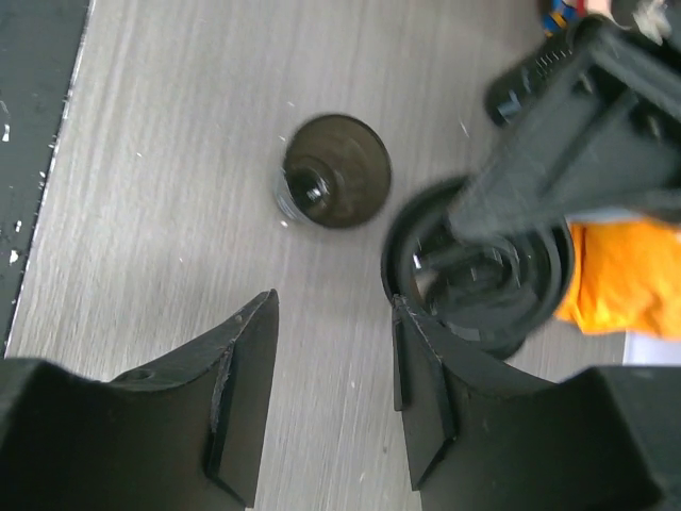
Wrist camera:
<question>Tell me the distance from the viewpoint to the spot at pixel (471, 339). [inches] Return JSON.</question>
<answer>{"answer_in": 7}</answer>
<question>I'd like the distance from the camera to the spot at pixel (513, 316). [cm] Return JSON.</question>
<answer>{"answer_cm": 19}</answer>
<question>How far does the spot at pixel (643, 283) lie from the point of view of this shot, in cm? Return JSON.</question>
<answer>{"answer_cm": 46}</answer>
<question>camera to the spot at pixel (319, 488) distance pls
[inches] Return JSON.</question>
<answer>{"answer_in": 16}</answer>
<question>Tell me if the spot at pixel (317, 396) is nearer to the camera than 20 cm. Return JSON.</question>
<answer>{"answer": false}</answer>
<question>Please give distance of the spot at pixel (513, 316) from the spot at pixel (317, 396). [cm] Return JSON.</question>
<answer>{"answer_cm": 26}</answer>
